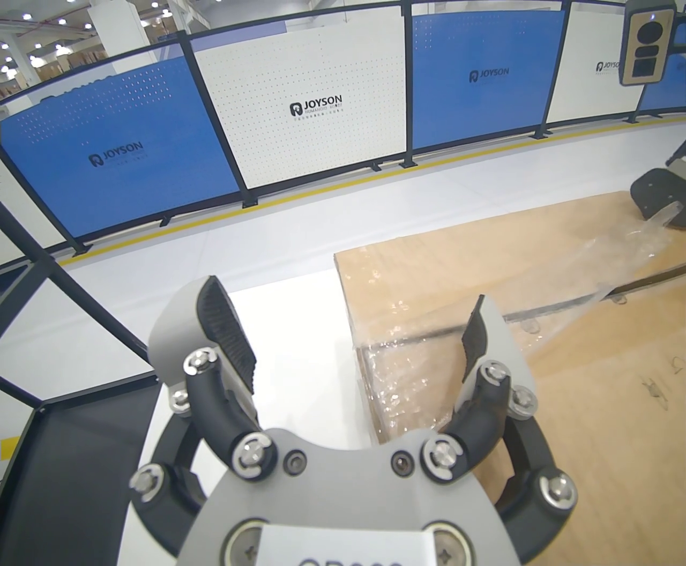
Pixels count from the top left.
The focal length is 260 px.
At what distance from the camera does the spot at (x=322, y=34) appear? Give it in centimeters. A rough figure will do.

164 cm

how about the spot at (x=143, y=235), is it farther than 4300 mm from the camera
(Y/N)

N

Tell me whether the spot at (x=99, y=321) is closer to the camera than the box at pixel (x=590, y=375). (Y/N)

N

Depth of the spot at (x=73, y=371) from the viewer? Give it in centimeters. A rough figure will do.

112 cm

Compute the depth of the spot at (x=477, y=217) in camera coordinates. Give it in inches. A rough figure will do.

64 in

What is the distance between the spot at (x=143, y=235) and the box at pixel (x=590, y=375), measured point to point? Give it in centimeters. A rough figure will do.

262 cm

